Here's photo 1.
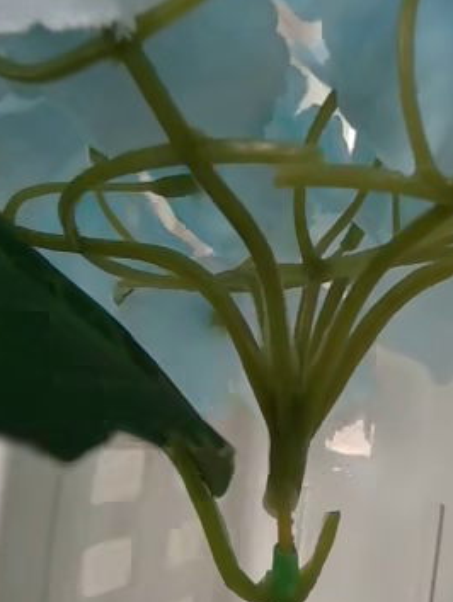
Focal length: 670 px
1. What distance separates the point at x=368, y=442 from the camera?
22.3 centimetres
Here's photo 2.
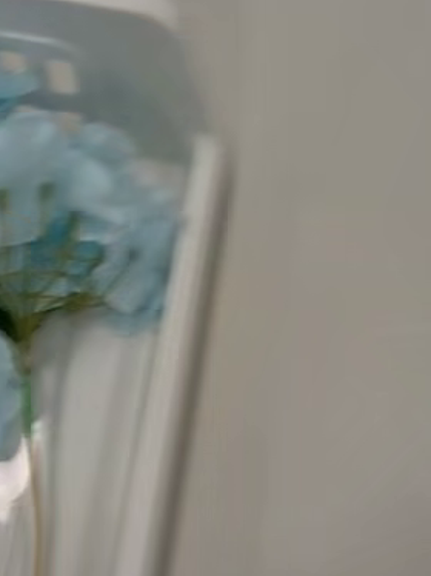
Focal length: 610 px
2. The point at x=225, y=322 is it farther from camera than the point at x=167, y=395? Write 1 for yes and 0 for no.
1
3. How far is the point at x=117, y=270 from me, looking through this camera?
31.0 centimetres
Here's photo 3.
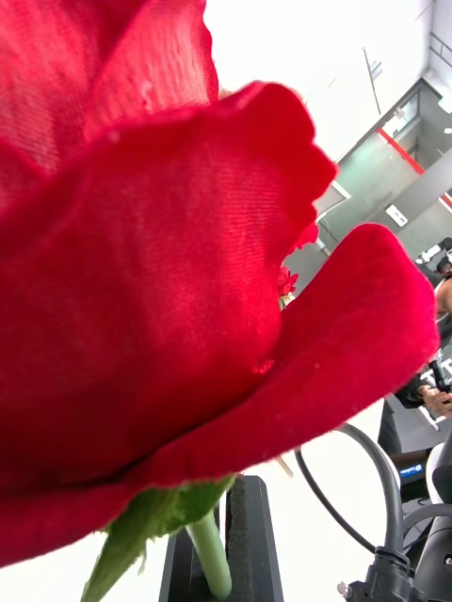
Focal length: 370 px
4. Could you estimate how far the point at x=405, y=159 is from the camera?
427.1 centimetres
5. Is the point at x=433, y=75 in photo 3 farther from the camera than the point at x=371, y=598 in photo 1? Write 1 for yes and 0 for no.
1
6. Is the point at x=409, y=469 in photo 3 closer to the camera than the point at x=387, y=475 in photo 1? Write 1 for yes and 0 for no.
0
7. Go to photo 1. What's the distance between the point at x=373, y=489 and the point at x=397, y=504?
1.0 centimetres
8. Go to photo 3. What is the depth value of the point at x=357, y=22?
288.2 centimetres
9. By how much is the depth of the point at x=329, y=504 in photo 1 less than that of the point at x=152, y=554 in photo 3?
13.0 centimetres
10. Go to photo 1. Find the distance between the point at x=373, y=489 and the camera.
21.9 centimetres
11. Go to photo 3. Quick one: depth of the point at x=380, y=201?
442.4 centimetres
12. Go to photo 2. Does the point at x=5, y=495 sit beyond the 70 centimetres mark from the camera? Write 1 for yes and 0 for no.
0
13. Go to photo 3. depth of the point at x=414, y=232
429.8 centimetres
